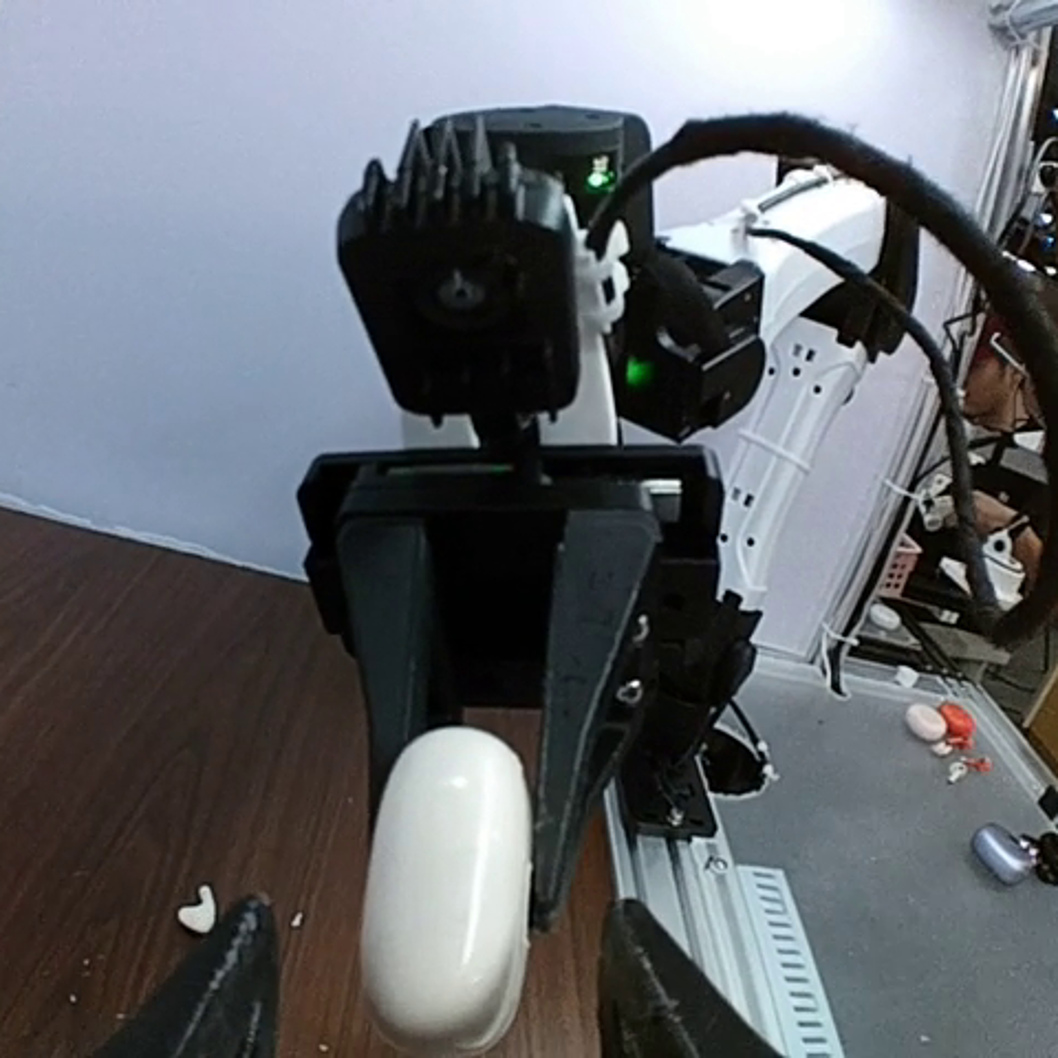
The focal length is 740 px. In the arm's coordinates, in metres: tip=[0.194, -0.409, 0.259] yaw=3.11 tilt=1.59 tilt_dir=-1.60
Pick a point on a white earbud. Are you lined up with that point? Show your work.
White earbud: pixel (197, 907)
Where the gripper would land if lowered straight down: (439, 936)
Offset right in the picture ~ -0.081 m
Offset up in the picture ~ 0.172 m
Picture right, in the arm's axes = (cos(yaw), sin(yaw)) = (cos(3.11), sin(3.11)) = (-1.000, 0.032)
Picture up, in the arm's axes = (-sin(yaw), cos(yaw)) = (-0.032, -1.000)
Move = offset right * picture right + offset up * picture up = -0.081 * (-1.000, 0.032) + 0.172 * (-0.032, -1.000) = (0.075, -0.175) m
Goal = tip + move = (0.194, -0.409) + (0.075, -0.175) = (0.269, -0.584) m
Length of the move = sqrt(0.075**2 + (-0.175)**2) = 0.190 m
Lined up (within 0.02 m)? 0.190 >= 0.02, so no
